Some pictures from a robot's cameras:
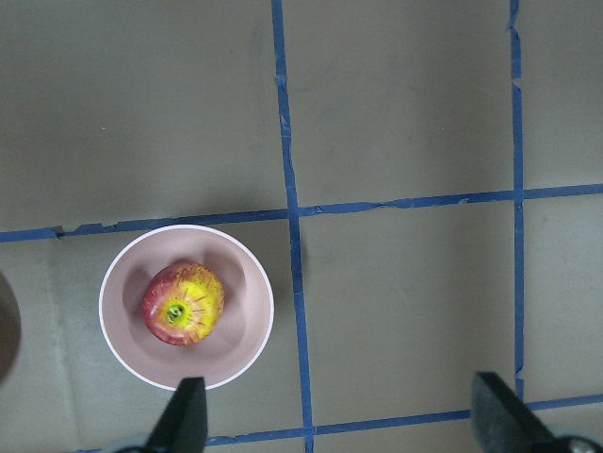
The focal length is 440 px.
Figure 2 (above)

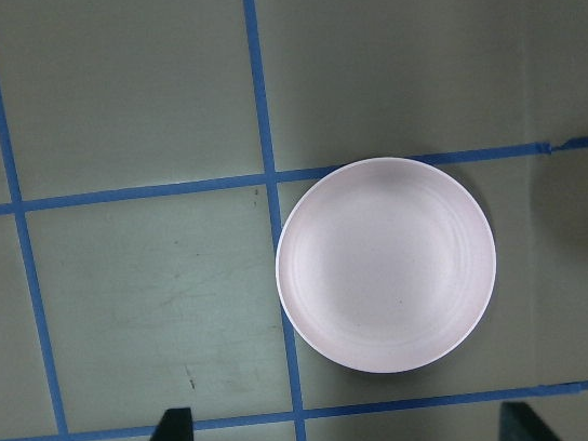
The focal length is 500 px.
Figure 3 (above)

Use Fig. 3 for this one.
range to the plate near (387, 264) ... 478 mm.
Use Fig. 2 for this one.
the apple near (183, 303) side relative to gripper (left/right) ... Left.
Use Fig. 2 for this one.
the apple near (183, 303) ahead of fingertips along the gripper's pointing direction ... 227 mm.
